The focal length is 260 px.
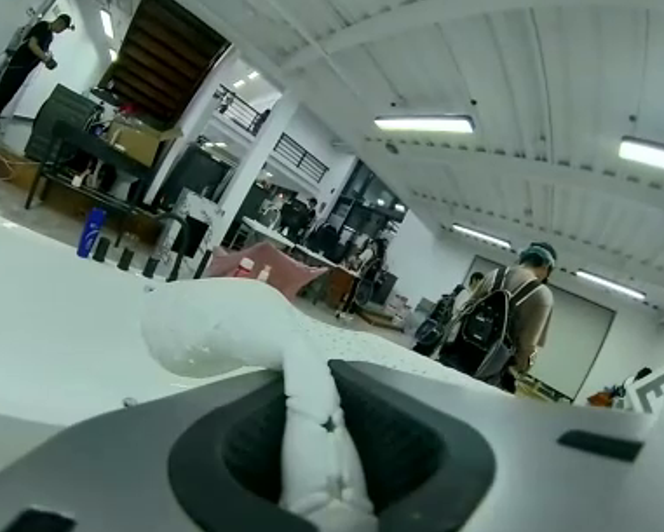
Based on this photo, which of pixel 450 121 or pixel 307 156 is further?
pixel 307 156

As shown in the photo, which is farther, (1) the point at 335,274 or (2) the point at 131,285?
(1) the point at 335,274

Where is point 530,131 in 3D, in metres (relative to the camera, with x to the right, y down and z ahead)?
(1.919, -1.239, 1.972)

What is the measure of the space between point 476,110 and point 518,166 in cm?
81.5

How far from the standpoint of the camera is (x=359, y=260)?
4974mm

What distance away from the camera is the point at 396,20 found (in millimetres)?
1452

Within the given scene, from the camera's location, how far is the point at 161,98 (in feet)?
10.204

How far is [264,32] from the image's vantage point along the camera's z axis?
7.700 ft

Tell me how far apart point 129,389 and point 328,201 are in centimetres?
508.0

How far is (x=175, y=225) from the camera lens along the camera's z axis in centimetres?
242.2

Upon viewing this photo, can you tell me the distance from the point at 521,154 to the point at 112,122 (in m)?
4.377

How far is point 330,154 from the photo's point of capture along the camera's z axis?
540.1 centimetres

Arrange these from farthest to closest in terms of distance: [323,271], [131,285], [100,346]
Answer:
1. [323,271]
2. [131,285]
3. [100,346]

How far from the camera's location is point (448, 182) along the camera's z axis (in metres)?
3.991

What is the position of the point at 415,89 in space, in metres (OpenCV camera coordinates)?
(0.895, -1.832, 2.334)

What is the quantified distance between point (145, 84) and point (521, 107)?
480.4 centimetres

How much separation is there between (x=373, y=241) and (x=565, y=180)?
3310 mm

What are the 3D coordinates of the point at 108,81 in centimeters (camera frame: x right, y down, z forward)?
(-323.2, -258.7, 251.1)

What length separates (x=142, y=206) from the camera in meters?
2.631

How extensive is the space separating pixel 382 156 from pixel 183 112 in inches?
128.16

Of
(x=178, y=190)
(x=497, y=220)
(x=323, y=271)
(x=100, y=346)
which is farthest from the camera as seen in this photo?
(x=497, y=220)

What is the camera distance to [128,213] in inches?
90.70

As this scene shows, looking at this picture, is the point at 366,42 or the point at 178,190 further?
the point at 178,190
